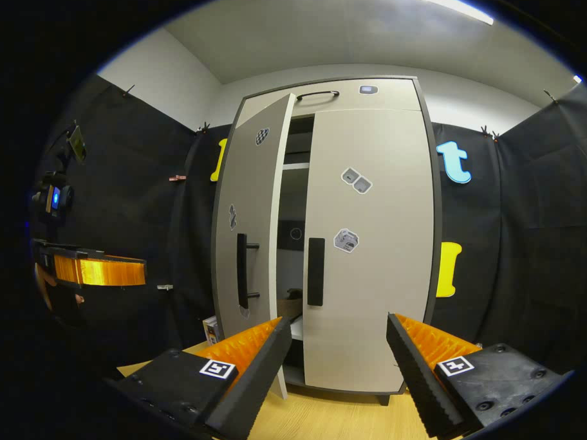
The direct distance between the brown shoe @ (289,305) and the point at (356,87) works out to 69 cm.
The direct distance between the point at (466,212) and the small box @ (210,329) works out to 129 cm.
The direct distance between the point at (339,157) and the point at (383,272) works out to 27 cm.
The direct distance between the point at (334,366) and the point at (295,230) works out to 52 cm.
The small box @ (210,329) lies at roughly 58 cm from the camera.
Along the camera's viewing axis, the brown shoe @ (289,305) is 49 cm out.
